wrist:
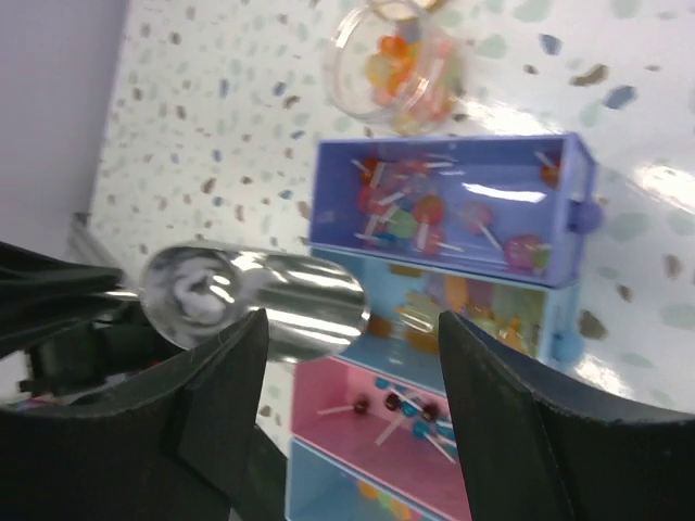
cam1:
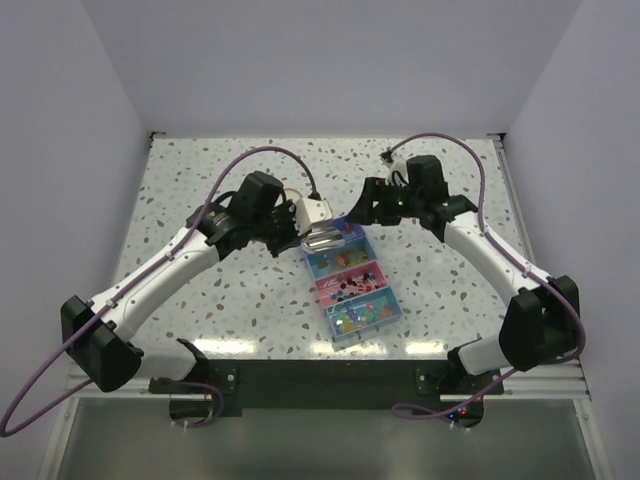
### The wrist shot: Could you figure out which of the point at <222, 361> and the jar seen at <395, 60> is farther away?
the jar seen at <395, 60>

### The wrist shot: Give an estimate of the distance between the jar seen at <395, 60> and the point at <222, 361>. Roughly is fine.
approximately 28 centimetres

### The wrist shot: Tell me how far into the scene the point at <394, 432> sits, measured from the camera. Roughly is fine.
approximately 34 centimetres

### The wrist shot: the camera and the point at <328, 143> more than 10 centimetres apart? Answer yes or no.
yes

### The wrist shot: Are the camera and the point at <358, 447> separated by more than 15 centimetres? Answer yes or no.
yes

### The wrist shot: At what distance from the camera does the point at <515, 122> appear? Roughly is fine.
approximately 29 centimetres

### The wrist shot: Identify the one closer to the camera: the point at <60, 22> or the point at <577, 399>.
the point at <577, 399>

